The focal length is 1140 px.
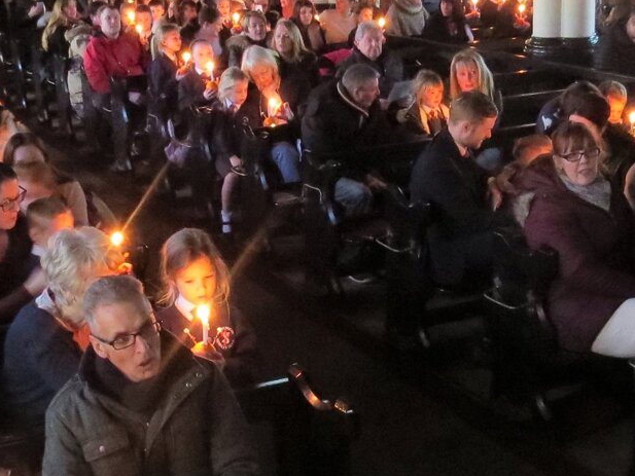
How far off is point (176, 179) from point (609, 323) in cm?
486

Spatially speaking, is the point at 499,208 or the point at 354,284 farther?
the point at 354,284

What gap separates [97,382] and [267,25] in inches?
279

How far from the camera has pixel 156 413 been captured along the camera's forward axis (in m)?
2.75

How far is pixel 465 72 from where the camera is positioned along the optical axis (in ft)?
19.8

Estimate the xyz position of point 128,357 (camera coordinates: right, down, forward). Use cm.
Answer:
(-45, 28, 268)

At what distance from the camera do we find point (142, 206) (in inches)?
322

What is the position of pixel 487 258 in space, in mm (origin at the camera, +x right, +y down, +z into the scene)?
(720, 87, 4844)

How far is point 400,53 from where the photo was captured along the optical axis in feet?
31.5

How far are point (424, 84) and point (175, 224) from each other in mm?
2269

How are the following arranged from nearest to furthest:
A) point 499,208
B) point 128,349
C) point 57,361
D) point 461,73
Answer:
1. point 128,349
2. point 57,361
3. point 499,208
4. point 461,73

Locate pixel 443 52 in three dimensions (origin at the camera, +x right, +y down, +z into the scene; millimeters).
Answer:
(1061, -1566, 9610)

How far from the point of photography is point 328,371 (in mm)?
5221

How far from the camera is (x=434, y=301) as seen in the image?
572cm

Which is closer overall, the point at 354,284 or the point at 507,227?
the point at 507,227

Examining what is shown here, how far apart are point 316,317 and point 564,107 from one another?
1649 mm

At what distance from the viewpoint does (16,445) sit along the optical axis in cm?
288

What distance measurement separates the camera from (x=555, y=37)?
946cm

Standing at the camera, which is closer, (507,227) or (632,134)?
(507,227)

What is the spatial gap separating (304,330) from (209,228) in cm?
190

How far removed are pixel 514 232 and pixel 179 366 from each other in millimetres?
1894

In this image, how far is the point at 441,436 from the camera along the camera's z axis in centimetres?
457

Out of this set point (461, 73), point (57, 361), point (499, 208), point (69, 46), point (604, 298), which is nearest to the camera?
point (57, 361)
